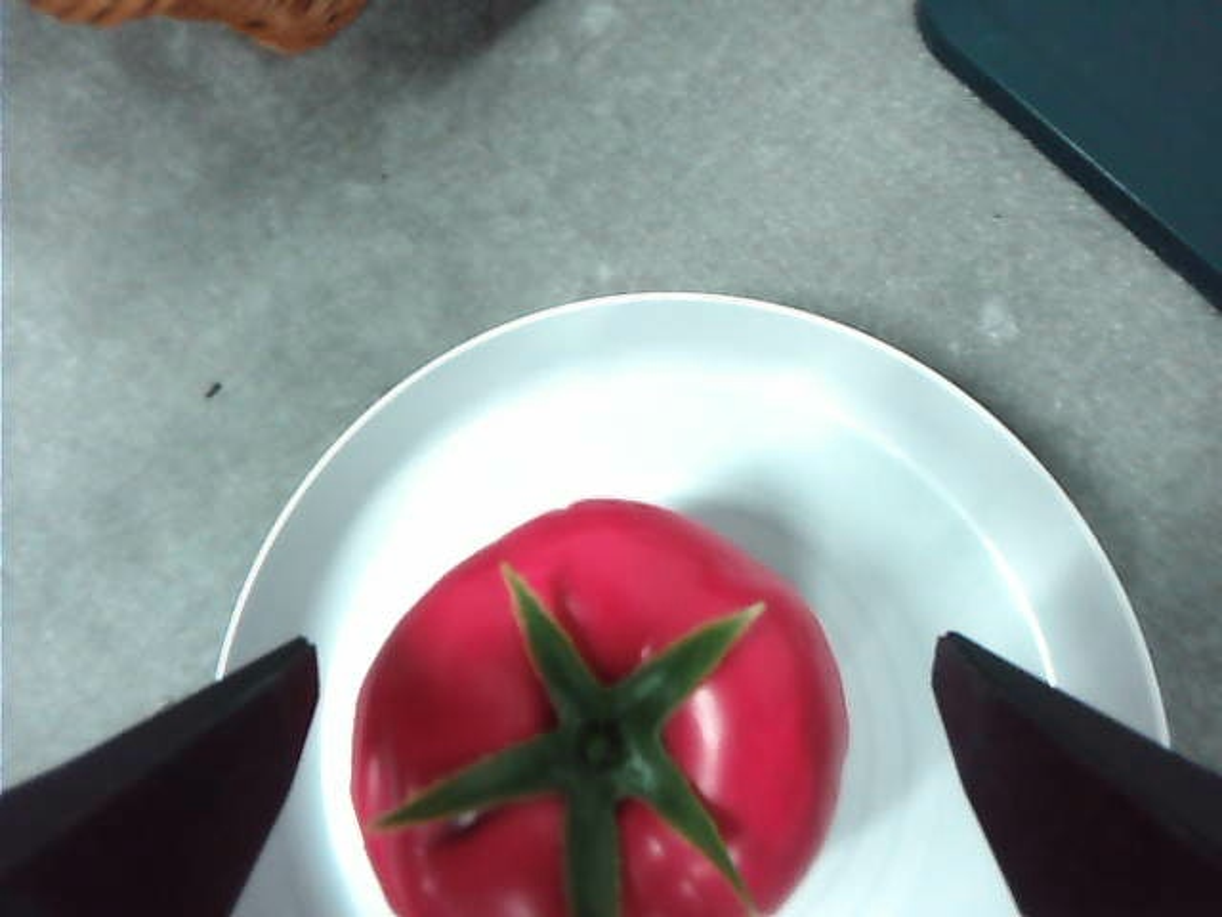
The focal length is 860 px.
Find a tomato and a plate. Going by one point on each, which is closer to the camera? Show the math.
Tomato: pixel (461, 696), depth: about 12.5 cm
Plate: pixel (757, 419), depth: about 18.8 cm
Comparison: 12.5 < 18.8
Answer: tomato
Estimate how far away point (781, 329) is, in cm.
17.9
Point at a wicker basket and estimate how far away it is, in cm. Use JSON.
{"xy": [277, 29], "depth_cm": 22.1}
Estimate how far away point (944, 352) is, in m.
0.188
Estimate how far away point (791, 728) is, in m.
0.123
